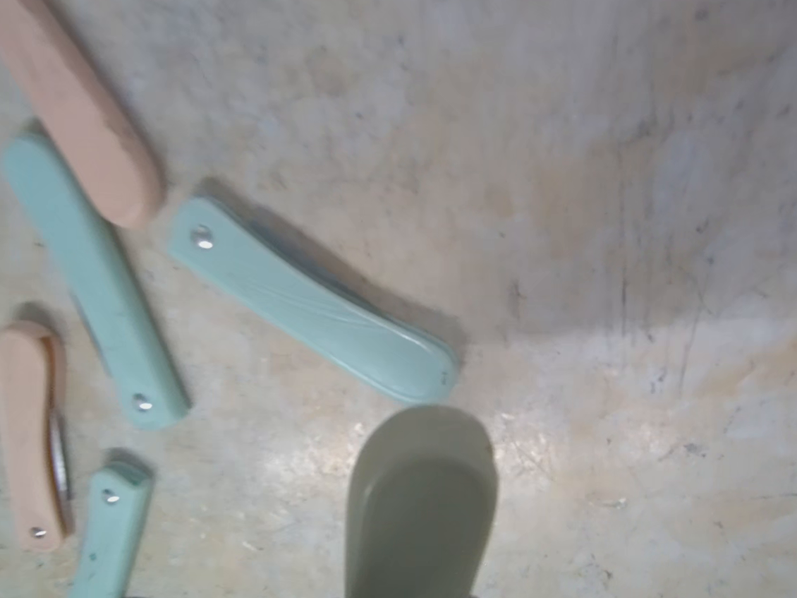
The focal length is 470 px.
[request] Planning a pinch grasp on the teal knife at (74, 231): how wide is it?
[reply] 2.1 cm
